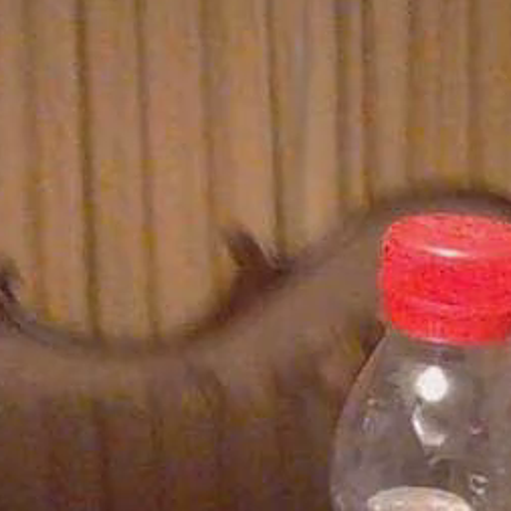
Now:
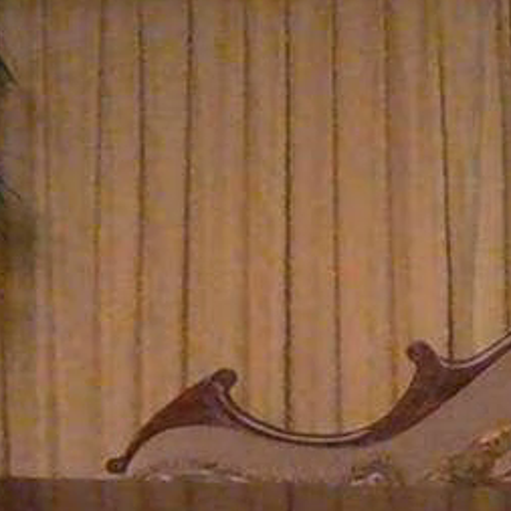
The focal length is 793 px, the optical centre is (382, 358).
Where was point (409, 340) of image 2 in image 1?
[232, 228]
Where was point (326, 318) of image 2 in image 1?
[133, 201]
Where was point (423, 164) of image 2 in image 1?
[243, 20]
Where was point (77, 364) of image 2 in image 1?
out of view
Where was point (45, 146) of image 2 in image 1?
out of view
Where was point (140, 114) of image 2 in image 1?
out of view
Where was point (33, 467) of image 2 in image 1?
out of view
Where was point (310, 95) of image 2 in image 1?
out of view
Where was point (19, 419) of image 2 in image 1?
out of view
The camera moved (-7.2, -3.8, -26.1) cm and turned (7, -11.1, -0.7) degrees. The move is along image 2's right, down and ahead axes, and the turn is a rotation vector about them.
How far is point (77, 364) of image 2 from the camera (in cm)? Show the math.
Same point in image 1: out of view, so can't triangulate
Estimated depth ≈ 284.6 cm
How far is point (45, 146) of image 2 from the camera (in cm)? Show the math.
Same point in image 1: out of view, so can't triangulate
Estimated depth ≈ 282.4 cm
